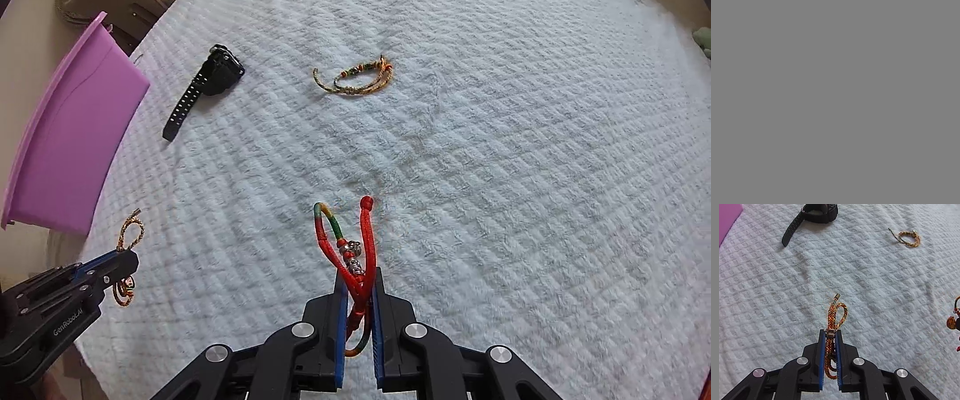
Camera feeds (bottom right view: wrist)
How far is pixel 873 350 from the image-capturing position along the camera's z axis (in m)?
0.19

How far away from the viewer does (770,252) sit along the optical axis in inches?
8.58

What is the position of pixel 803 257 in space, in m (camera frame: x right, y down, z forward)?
(-0.059, -0.074, 0.220)

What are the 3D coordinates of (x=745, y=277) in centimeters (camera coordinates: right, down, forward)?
(-16.3, -4.1, 20.2)

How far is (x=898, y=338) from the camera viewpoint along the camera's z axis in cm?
20.1

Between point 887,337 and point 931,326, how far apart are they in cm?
9.4

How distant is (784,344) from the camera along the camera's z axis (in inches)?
7.23

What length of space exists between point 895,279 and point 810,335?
0.17m

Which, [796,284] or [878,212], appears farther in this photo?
[878,212]

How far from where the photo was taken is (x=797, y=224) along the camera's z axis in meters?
0.23

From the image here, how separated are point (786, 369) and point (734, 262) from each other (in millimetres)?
247

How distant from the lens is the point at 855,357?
0.09 m

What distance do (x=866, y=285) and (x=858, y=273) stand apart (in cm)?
2.4

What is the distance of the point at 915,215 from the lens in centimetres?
28.1

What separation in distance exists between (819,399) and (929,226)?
1.480ft

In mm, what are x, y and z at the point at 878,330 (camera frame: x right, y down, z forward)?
(58, 43, 201)

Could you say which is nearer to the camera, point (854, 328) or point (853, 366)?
point (853, 366)

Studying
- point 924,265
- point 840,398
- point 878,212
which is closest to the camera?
point 840,398

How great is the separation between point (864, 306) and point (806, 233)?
16.7 centimetres

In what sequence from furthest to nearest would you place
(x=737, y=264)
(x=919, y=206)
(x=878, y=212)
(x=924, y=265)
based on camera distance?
(x=919, y=206) → (x=878, y=212) → (x=924, y=265) → (x=737, y=264)

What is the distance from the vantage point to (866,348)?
7.62 inches

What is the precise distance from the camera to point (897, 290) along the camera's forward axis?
0.22m

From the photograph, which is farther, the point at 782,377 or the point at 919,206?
the point at 919,206
